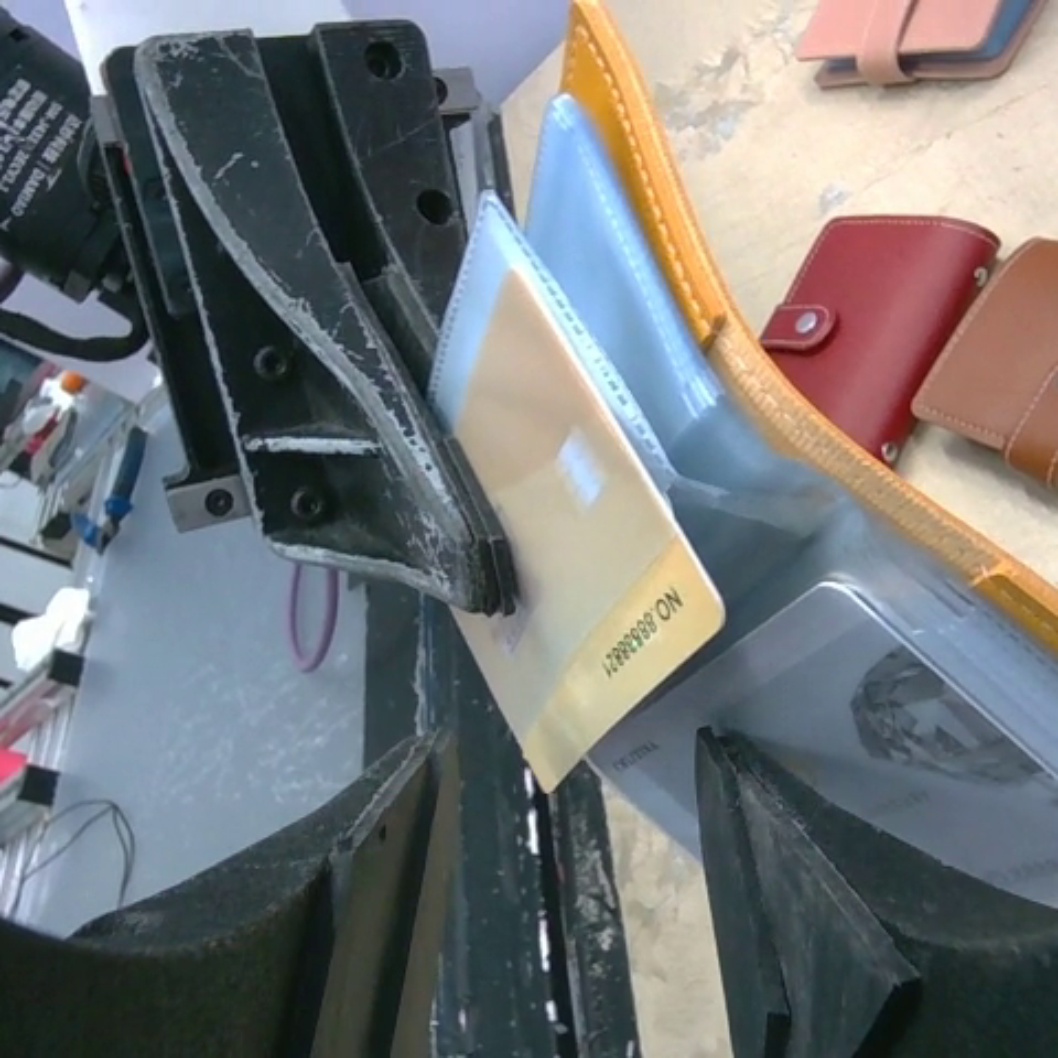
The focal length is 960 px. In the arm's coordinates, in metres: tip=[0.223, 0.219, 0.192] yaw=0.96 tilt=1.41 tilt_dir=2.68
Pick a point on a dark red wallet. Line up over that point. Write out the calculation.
Dark red wallet: at (873, 309)
Spot straight below the gripper: (574, 775)
Offset right in the picture ≈ 0.017 m
Offset up in the picture ≈ 0.221 m
Picture right, in the arm's axes = (cos(yaw), sin(yaw)) = (cos(0.96), sin(0.96)) = (0.574, 0.819)
Picture up, in the arm's axes = (-sin(yaw), cos(yaw)) = (-0.819, 0.574)
Move = offset right × picture right + offset up × picture up = 0.017 × (0.574, 0.819) + 0.221 × (-0.819, 0.574) = (-0.171, 0.141) m
New position = tip + move = (0.223, 0.219) + (-0.171, 0.141) = (0.052, 0.360) m
Distance to move = √((-0.171)² + 0.141²) = 0.222 m
Lined up already (within 0.02 m)? 0.222 ≥ 0.02, so no
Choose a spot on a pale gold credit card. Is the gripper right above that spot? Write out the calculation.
Pale gold credit card: at (587, 532)
Spot straight below the gripper: (574, 775)
Offset right in the picture ≈ 0.028 m
Offset up in the picture ≈ 0.017 m
Picture right, in the arm's axes = (cos(yaw), sin(yaw)) = (cos(0.96), sin(0.96)) = (0.574, 0.819)
Picture up, in the arm's axes = (-sin(yaw), cos(yaw)) = (-0.819, 0.574)
Move = offset right × picture right + offset up × picture up = 0.028 × (0.574, 0.819) + 0.017 × (-0.819, 0.574) = (0.002, 0.033) m
New position = tip + move = (0.223, 0.219) + (0.002, 0.033) = (0.225, 0.252) m
Distance to move = √(0.002² + 0.033²) = 0.033 m
Lined up (within 0.02 m)? 0.033 ≥ 0.02, so no
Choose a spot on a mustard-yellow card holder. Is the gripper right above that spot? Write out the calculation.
Mustard-yellow card holder: at (1006, 598)
Spot straight below the gripper: (574, 775)
Offset right in the picture ≈ 0.069 m
Offset up in the picture ≈ 0.002 m
Picture right, in the arm's axes = (cos(yaw), sin(yaw)) = (cos(0.96), sin(0.96)) = (0.574, 0.819)
Picture up, in the arm's axes = (-sin(yaw), cos(yaw)) = (-0.819, 0.574)
Move = offset right × picture right + offset up × picture up = 0.069 × (0.574, 0.819) + 0.002 × (-0.819, 0.574) = (0.038, 0.058) m
New position = tip + move = (0.223, 0.219) + (0.038, 0.058) = (0.261, 0.277) m
Distance to move = √(0.038² + 0.058²) = 0.069 m
Lined up (within 0.02 m)? 0.069 ≥ 0.02, so no
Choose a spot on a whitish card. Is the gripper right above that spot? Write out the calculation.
Whitish card: at (898, 730)
Spot straight below the gripper: (574, 775)
Offset right in the picture ≈ 0.052 m
Offset up in the picture ≈ -0.009 m, ignoring height (the point only appears above the landing spot because of the viewpoint)
Picture right, in the arm's axes = (cos(yaw), sin(yaw)) = (cos(0.96), sin(0.96)) = (0.574, 0.819)
Picture up, in the arm's axes = (-sin(yaw), cos(yaw)) = (-0.819, 0.574)
Move = offset right × picture right + offset up × picture up = 0.052 × (0.574, 0.819) + (-0.009) × (-0.819, 0.574) = (0.037, 0.037) m
New position = tip + move = (0.223, 0.219) + (0.037, 0.037) = (0.260, 0.256) m
Distance to move = √(0.037² + 0.037²) = 0.052 m
Lined up (within 0.02 m)? 0.052 ≥ 0.02, so no
